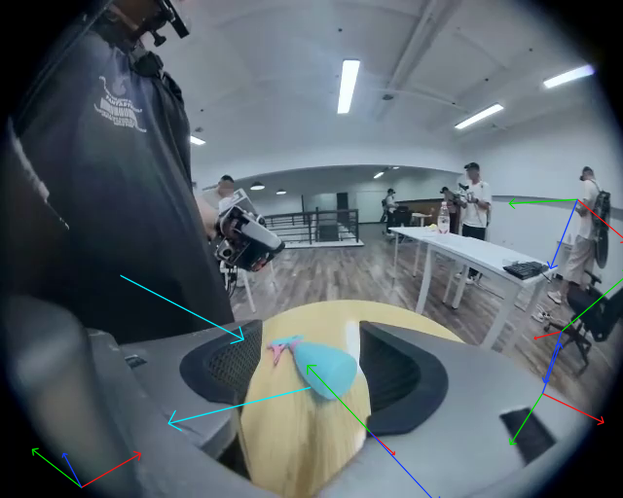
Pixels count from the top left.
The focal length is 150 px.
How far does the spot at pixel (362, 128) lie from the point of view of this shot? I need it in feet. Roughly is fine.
About 11 ft.
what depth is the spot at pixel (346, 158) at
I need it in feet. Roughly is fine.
About 12 ft.
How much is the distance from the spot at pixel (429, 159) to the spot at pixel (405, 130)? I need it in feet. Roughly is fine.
About 4 ft.
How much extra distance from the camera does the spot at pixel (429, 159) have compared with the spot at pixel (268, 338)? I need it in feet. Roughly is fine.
About 10 ft.
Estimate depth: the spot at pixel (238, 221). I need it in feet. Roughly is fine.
About 1 ft.
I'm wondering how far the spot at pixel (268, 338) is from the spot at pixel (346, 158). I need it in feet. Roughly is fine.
About 15 ft.
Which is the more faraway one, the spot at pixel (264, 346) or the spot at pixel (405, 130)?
The spot at pixel (405, 130).
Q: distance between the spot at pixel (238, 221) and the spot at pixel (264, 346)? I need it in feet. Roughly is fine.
About 1 ft.
